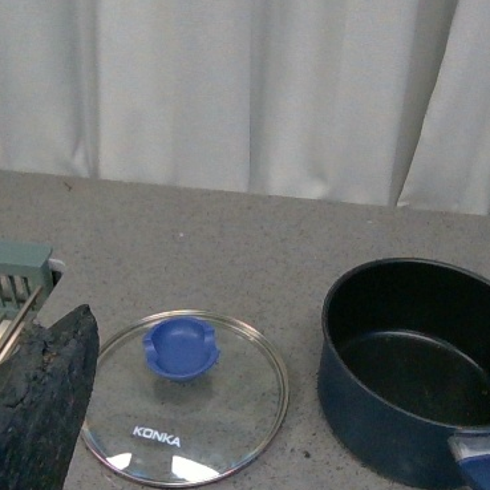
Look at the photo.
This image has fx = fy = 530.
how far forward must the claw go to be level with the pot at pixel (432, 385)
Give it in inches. About 9.5in, forward only.
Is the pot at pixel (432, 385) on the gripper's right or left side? Easy: right.
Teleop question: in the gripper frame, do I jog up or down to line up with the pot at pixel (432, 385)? Go down.
